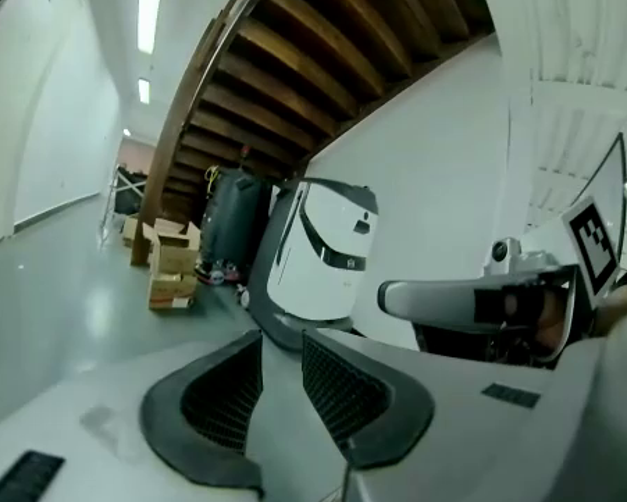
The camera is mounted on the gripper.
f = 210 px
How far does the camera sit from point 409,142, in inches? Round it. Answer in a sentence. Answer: Point 409,142 lies at roughly 56 inches from the camera.
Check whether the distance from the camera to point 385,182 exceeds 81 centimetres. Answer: yes
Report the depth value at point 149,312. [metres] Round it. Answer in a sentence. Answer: In camera coordinates, point 149,312 has a depth of 1.01 metres.
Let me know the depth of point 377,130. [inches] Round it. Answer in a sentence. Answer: Point 377,130 sits 63 inches from the camera.
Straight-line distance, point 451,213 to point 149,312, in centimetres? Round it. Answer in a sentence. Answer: Measured point to point, point 451,213 and point 149,312 are 195 centimetres apart.
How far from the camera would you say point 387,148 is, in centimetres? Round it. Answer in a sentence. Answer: The camera sees point 387,148 at a depth of 153 centimetres.
